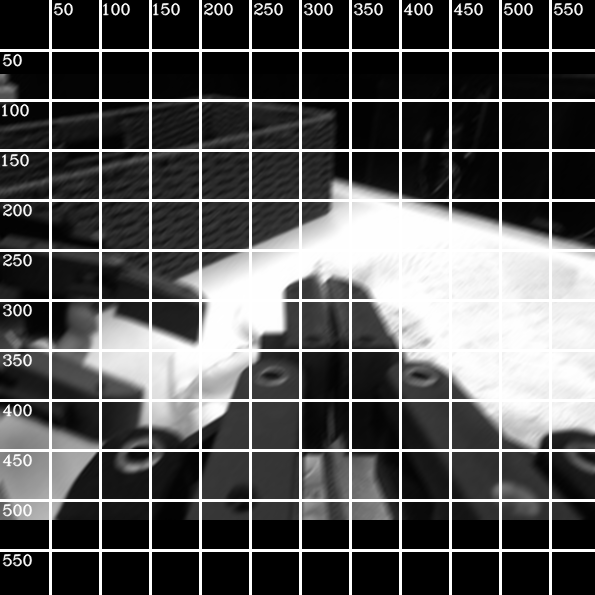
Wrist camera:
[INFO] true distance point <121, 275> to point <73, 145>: 0.5 m
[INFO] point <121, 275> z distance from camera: 0.2 m
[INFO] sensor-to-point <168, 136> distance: 0.6 m
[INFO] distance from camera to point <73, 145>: 0.5 m
